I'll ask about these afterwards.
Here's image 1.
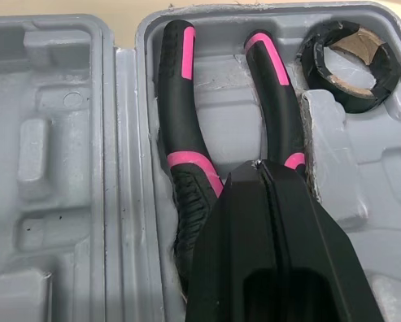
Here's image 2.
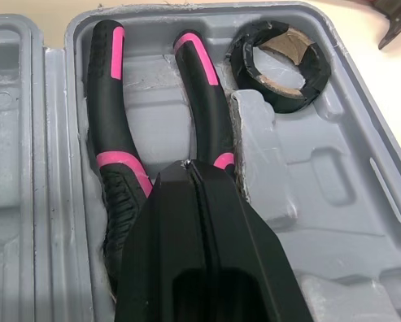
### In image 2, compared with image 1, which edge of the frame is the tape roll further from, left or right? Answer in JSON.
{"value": "right"}

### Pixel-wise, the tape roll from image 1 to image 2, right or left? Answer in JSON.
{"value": "left"}

